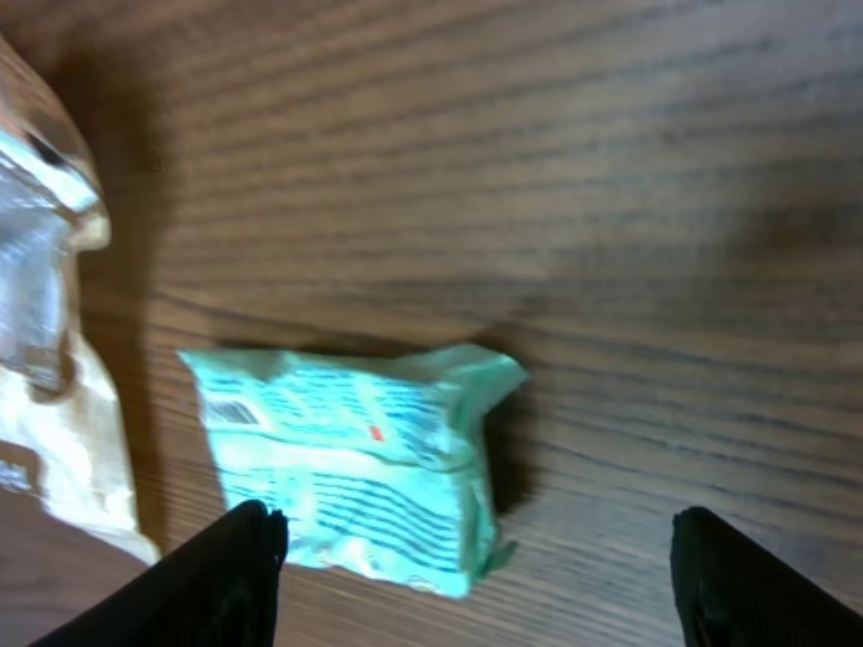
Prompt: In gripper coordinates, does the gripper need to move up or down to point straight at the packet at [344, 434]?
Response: For pointing at the packet at [344, 434], the required vertical shift in the gripper's frame is down.

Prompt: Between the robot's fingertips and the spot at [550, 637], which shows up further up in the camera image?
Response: In the camera image, the robot's fingertips appear further up.

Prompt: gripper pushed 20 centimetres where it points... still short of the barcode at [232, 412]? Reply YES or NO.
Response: NO

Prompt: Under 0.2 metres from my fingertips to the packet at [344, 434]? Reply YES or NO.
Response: YES

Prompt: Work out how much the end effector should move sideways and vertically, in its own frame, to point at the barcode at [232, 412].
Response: Move the gripper 8.1 centimetres left and 3.1 centimetres down.

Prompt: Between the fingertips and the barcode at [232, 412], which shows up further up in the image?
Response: The barcode at [232, 412] is further up in the image.

